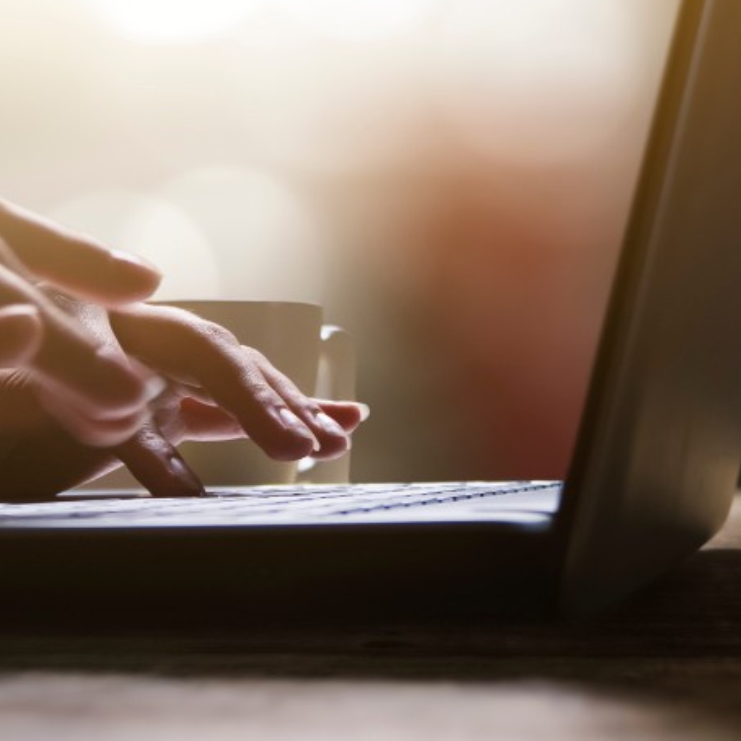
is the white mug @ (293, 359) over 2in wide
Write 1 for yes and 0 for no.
1
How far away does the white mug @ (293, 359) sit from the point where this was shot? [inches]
About 22.1in
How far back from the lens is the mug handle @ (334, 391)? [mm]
About 671mm
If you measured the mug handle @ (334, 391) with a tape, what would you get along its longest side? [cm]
About 6.9cm
